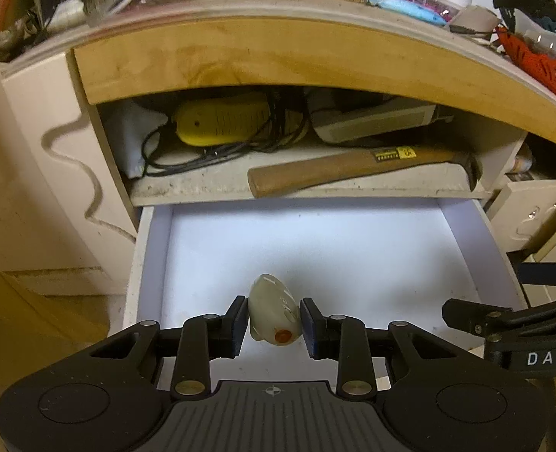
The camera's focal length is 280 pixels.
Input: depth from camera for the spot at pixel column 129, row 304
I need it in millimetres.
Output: roughly 209mm
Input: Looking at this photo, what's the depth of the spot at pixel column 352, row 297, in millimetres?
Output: roughly 304mm
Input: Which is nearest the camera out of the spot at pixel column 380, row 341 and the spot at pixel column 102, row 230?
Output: the spot at pixel column 380, row 341
